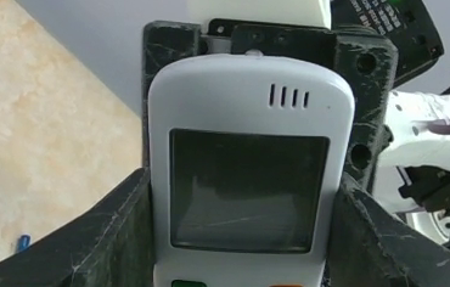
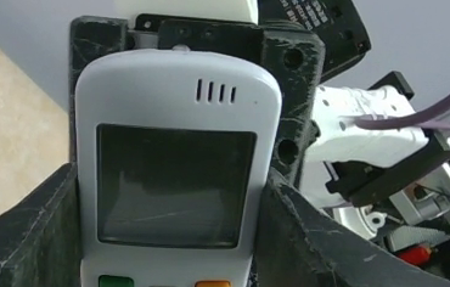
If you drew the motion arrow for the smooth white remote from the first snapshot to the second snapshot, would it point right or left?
left
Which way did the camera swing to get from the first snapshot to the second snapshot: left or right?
right
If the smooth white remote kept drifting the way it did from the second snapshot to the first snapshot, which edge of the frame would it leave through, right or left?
right
